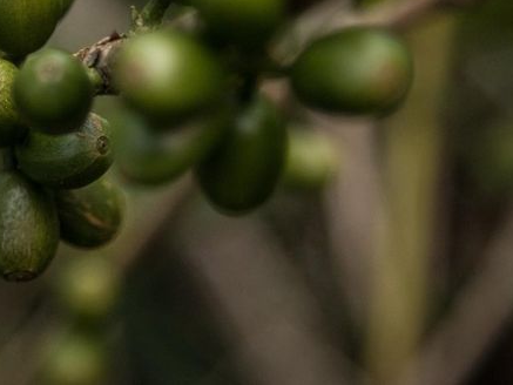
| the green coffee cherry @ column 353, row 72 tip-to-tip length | 1.5 centimeters. |
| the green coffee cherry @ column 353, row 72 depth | 19.3 centimeters. |
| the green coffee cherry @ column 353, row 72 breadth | 1.1 centimeters. |
